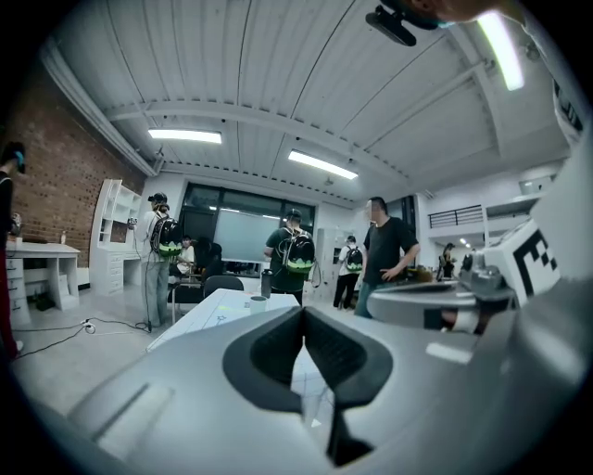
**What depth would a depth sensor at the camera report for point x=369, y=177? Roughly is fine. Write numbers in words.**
two hundred eighty-four centimetres

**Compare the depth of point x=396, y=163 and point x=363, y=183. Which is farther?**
point x=363, y=183

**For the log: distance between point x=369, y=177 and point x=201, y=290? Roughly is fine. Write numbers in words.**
three hundred seventy-three centimetres

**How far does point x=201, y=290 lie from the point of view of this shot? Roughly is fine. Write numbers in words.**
one hundred fifty-one centimetres

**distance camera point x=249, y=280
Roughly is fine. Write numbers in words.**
three hundred thirty-four centimetres

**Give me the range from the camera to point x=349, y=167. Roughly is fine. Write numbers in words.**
two hundred sixty-one centimetres

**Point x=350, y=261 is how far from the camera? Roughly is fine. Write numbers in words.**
two hundred eighty-six centimetres

